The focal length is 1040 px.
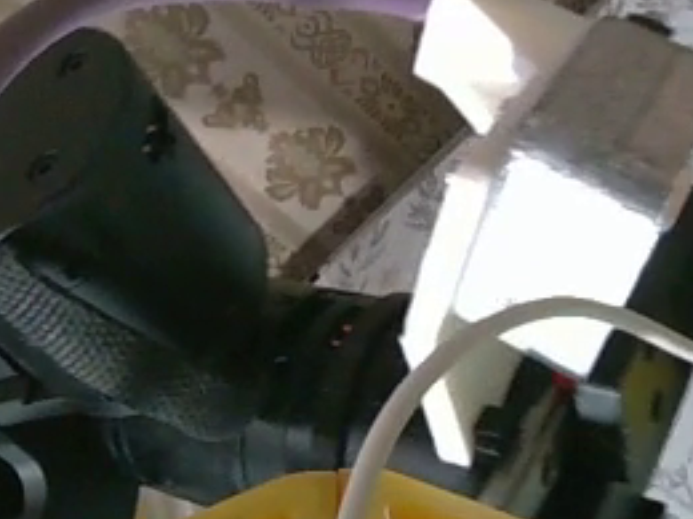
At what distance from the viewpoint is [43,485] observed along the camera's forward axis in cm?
23.3

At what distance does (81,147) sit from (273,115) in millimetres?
524

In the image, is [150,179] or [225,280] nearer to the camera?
[150,179]

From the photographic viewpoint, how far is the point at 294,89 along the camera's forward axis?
2.270 feet

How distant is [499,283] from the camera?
16.4cm

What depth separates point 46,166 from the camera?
183 mm

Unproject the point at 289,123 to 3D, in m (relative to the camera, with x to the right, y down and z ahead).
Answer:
(-0.039, -0.093, 0.706)

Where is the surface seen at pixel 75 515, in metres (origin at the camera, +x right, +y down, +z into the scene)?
(-0.061, 0.057, 0.241)

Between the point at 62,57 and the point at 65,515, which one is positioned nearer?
the point at 62,57

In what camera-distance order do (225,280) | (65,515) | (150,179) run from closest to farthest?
(150,179) → (225,280) → (65,515)

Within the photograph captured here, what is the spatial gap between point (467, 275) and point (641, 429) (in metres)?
0.06

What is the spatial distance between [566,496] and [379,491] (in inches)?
4.88

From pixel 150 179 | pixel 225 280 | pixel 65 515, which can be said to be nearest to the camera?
pixel 150 179

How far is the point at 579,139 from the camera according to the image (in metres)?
0.14

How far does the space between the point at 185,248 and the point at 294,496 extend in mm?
115

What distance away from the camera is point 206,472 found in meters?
0.23

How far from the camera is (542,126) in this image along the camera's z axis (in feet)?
0.47

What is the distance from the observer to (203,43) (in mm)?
652

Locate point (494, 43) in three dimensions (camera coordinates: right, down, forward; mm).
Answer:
(25, -36, 171)

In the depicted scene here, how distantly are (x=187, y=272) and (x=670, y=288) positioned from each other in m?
0.09

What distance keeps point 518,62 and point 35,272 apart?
8.9 cm

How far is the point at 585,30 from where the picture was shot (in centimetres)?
16.1
